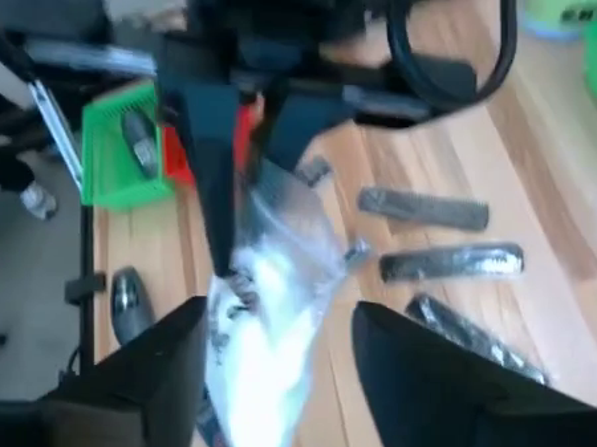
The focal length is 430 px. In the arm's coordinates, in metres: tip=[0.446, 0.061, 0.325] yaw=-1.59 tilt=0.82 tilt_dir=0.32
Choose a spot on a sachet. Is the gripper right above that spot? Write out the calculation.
Sachet: pixel (271, 311)
Going straight down, the gripper lands at: (308, 338)
Error right in the picture ~ -0.011 m
Error up in the picture ~ 0.010 m
Picture right, in the arm's axes = (cos(yaw), sin(yaw)) = (cos(-1.59), sin(-1.59)) = (-0.019, -1.000)
Picture up, in the arm's axes = (-sin(yaw), cos(yaw)) = (1.000, -0.019)
Move = error right * picture right + error up * picture up = -0.011 * (-0.019, -1.000) + 0.010 * (1.000, -0.019) = (0.010, 0.011) m
Target = tip + move = (0.446, 0.061) + (0.010, 0.011) = (0.456, 0.072) m
Distance to move = sqrt(0.010**2 + 0.011**2) = 0.015 m
Lined up (within 0.02 m)? 0.015 < 0.02, so yes
